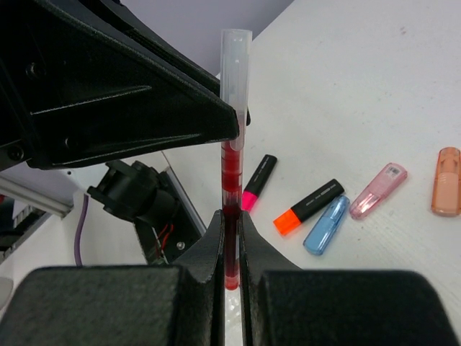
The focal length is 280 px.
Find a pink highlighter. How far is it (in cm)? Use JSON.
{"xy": [392, 174], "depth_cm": 34.7}
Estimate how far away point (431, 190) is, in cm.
32.9
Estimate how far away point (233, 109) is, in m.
0.107
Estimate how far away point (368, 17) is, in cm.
51.4
